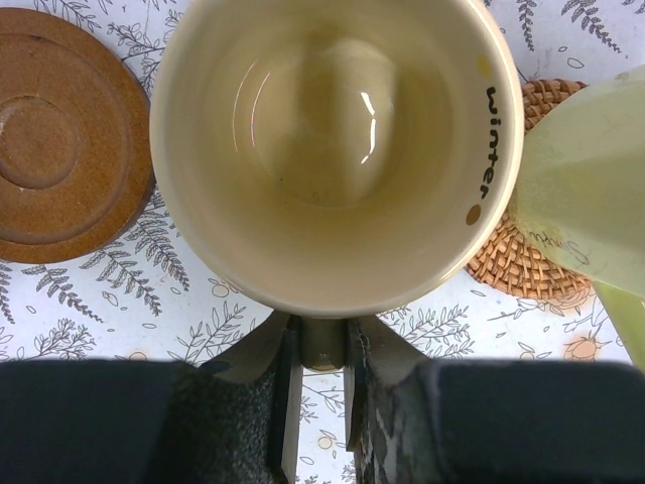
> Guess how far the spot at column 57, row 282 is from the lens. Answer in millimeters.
191 millimeters
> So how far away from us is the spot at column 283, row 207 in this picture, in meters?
0.137 meters
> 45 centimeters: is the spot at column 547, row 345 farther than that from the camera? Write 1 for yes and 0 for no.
0
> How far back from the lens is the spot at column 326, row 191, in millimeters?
145 millimeters
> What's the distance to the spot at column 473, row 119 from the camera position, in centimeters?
10.0 centimeters
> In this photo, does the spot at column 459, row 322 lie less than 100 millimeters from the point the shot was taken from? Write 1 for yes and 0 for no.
0
